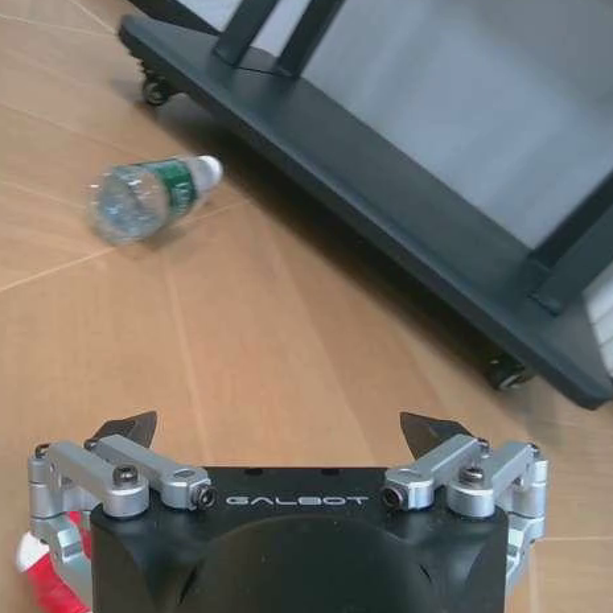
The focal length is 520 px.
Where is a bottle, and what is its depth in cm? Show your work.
Pixel: (142, 197)
Endpoints: (153, 162), (161, 228)
Span in pixels = sqrt((161 - 153)^2 + (228 - 162)^2) = 66 px
Real span: about 5.3 cm
Depth = focal length * real span / span in pixels = 520 * 5.3 / 66 = 41.8 cm
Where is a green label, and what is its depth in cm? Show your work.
Pixel: (176, 177)
Endpoints: (162, 162), (188, 210)
Span in pixels = sqrt((188 - 162)^2 + (210 - 162)^2) = 55 px
Real span: about 4.6 cm
Depth = focal length * real span / span in pixels = 520 * 4.6 / 55 = 43.5 cm
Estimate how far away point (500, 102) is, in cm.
85.9
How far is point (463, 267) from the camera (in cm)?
56.5
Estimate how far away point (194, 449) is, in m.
0.308
